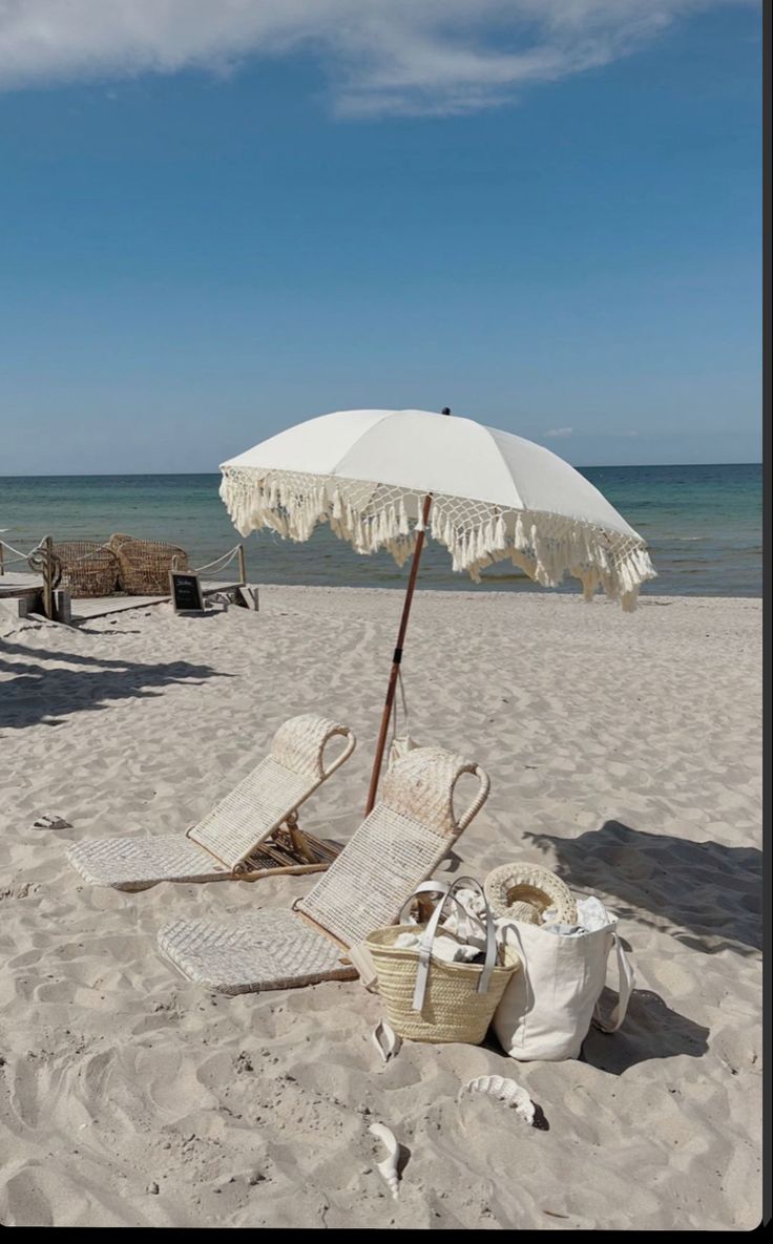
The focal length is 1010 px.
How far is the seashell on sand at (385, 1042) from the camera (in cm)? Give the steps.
Edges: (377, 1024), (395, 1057)
Physical size ≈ 11.8 cm
Size in pixels = √((395 − 377)² + (1057 − 1024)²) = 38 px
Depth = focal length × physical size / size in pixels = 1010 × 11.8 / 38 = 313.6 cm
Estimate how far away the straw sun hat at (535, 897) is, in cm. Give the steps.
Edges: (483, 884), (576, 902)
Physical size ≈ 34.8 cm
Size in pixels = √((576 − 483)² + (902 − 884)²) = 95 px
Depth = focal length × physical size / size in pixels = 1010 × 34.8 / 95 = 370.0 cm
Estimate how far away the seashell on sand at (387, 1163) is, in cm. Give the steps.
Edges: (379, 1122), (396, 1198)
Physical size ≈ 20.0 cm
Size in pixels = √((396 − 379)² + (1198 − 1122)²) = 78 px
Depth = focal length × physical size / size in pixels = 1010 × 20.0 / 78 = 259.0 cm
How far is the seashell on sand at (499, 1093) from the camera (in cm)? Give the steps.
Edges: (463, 1086), (535, 1120)
Physical size ≈ 23.1 cm
Size in pixels = √((535 − 463)² + (1120 − 1086)²) = 80 px
Depth = focal length × physical size / size in pixels = 1010 × 23.1 / 80 = 291.6 cm
